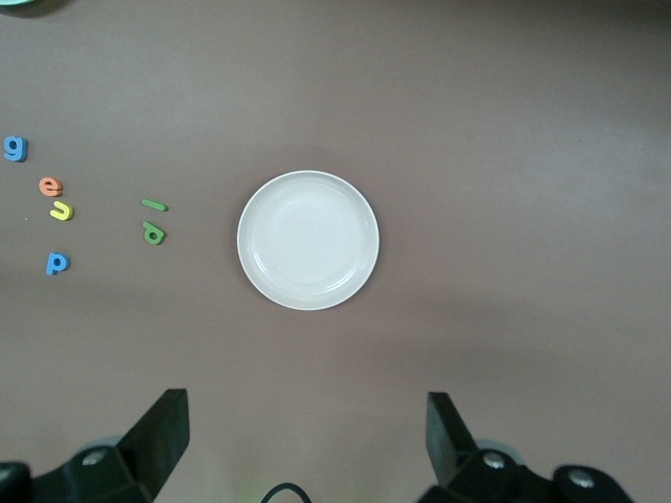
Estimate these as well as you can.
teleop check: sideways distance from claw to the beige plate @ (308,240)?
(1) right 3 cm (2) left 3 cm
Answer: (2) left 3 cm
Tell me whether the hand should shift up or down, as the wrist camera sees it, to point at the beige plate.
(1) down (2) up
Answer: (2) up
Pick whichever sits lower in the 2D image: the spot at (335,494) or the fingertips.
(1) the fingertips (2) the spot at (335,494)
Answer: (2) the spot at (335,494)
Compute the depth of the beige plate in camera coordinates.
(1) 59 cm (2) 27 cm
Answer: (1) 59 cm
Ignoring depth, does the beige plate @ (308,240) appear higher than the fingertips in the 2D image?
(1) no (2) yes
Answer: (2) yes
